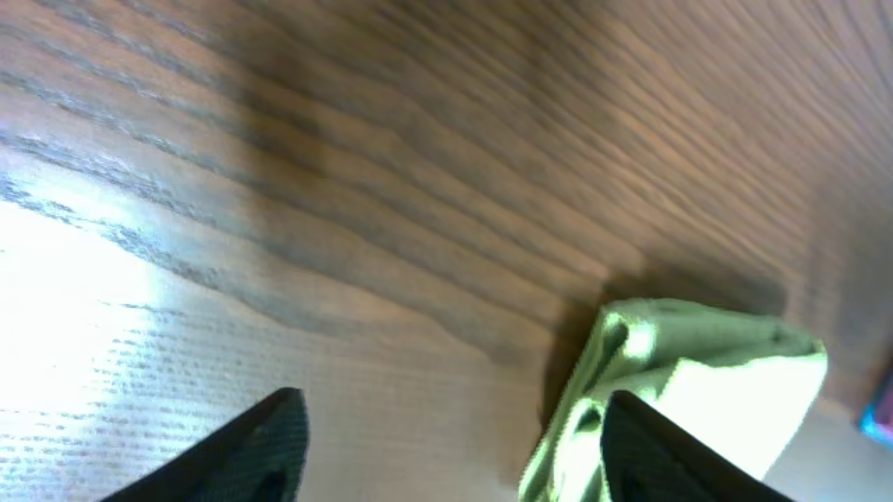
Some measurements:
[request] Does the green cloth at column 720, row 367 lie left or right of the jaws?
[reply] Right
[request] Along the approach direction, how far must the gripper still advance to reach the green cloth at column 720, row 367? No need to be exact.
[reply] 0.07 m
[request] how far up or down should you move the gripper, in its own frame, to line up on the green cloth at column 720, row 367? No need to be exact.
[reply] 0.04 m down
